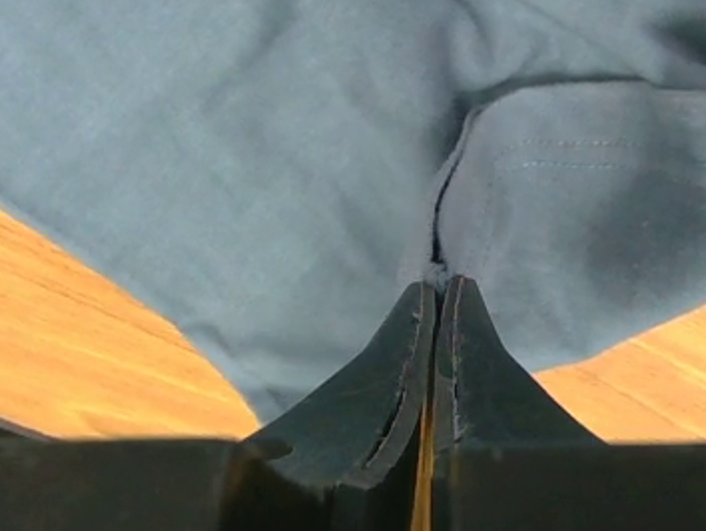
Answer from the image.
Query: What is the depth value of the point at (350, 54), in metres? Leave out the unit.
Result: 0.180
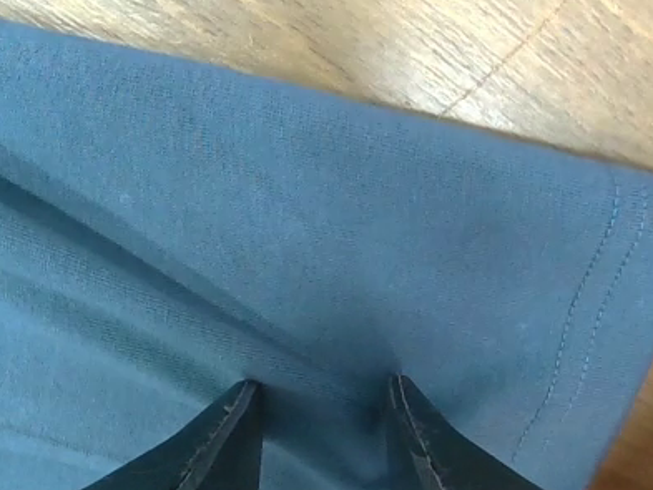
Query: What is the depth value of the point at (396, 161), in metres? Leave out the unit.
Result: 0.133
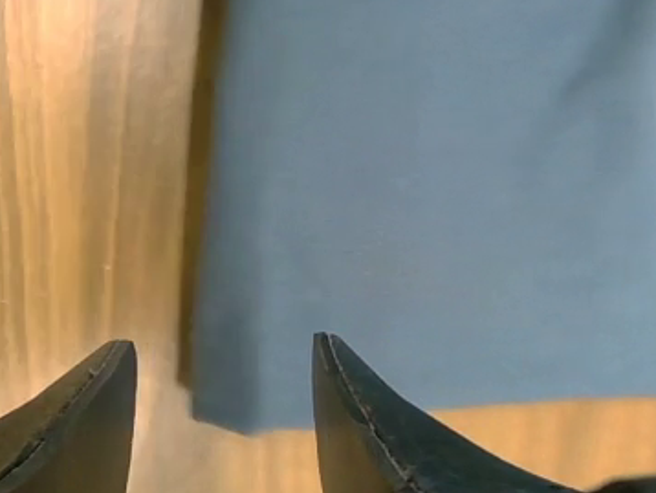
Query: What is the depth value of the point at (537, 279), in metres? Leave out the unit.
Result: 0.250
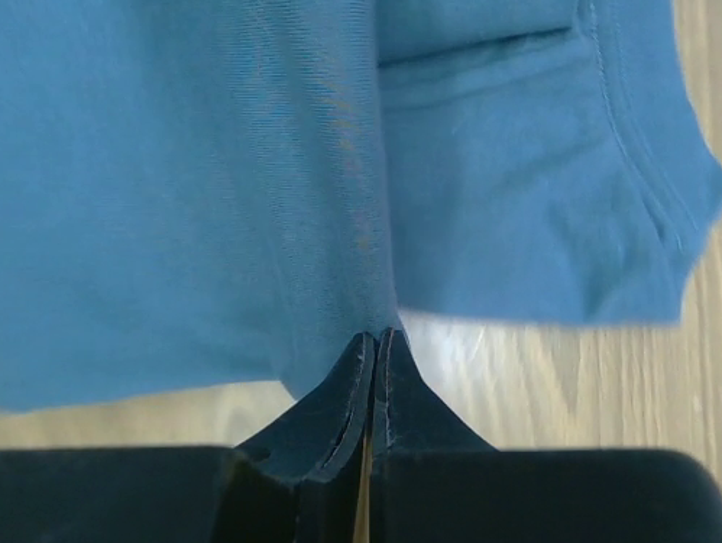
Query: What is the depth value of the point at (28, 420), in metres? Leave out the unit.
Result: 0.232
